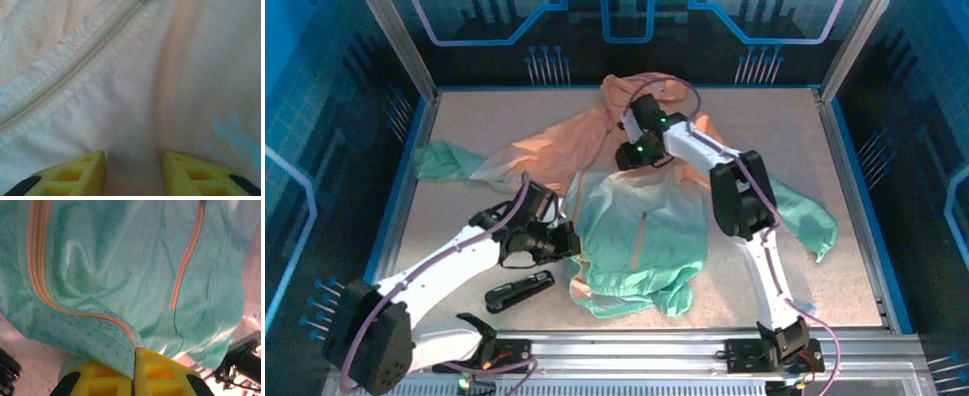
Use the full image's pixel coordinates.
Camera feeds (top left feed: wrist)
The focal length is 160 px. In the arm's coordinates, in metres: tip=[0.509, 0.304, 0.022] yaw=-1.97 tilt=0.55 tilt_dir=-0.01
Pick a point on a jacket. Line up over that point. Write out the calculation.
Jacket: pixel (122, 102)
Spot straight below the gripper: (134, 157)
Gap right in the image ≈ -0.007 m
Gap up in the image ≈ 0.033 m
Image right, in the arm's axes = (cos(yaw), sin(yaw)) = (cos(-1.97), sin(-1.97)) = (-0.389, -0.921)
Image up, in the arm's axes = (-sin(yaw), cos(yaw)) = (0.921, -0.389)
Move = gap right × image right + gap up × image up = -0.007 × (-0.389, -0.921) + 0.033 × (0.921, -0.389) = (0.033, -0.006) m
Target = tip + move = (0.509, 0.304) + (0.033, -0.006) = (0.542, 0.298) m
Distance to move = √(0.033² + (-0.006)²) = 0.034 m
Lined up before the move (within 0.02 m)? 0.034 ≥ 0.02, so no
